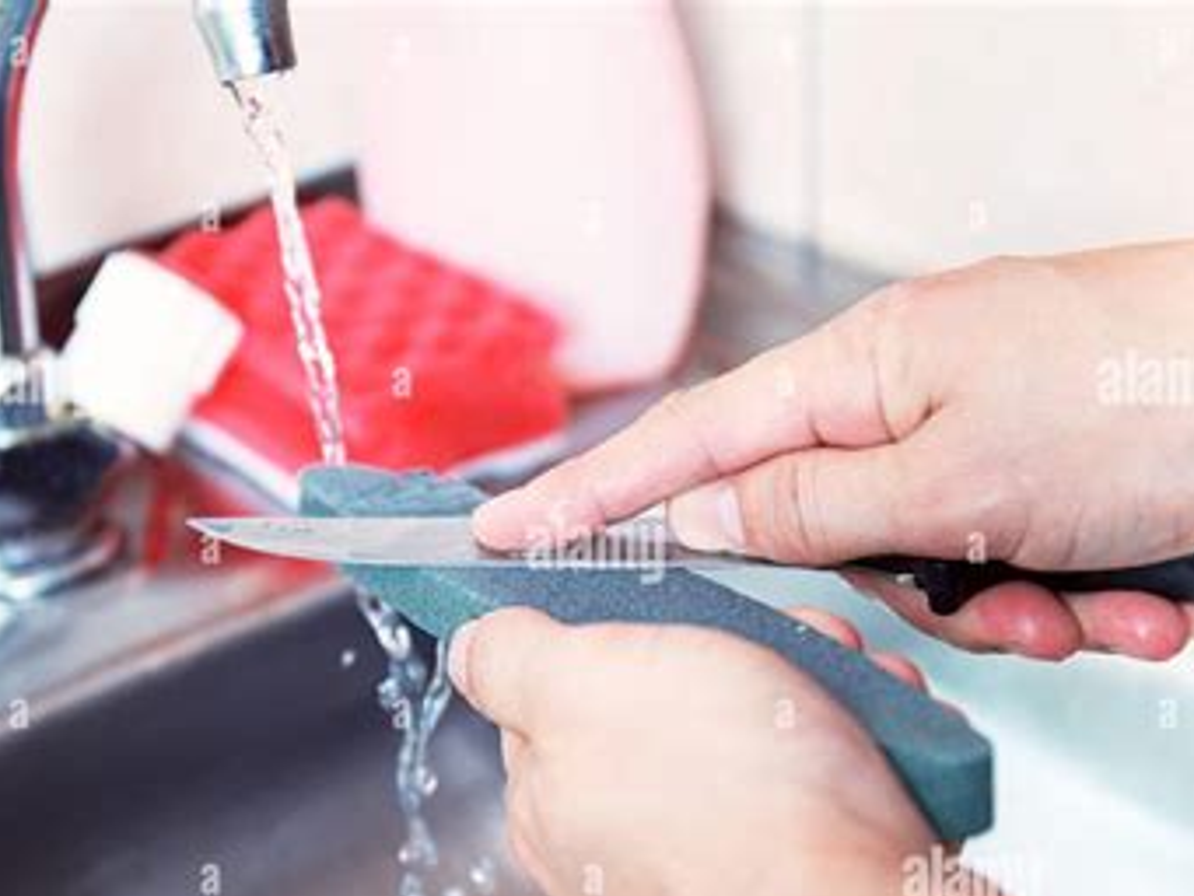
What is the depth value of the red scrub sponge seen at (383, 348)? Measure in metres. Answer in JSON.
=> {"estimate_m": 1.015}
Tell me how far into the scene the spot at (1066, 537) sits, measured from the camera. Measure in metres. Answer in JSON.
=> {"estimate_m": 0.816}
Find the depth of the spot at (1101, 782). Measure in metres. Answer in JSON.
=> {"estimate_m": 0.986}
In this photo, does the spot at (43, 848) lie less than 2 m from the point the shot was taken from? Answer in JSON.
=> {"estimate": true}
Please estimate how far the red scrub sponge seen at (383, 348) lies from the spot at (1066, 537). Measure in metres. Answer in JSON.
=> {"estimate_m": 0.274}
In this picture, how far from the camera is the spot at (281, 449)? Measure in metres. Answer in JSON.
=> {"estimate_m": 1.004}
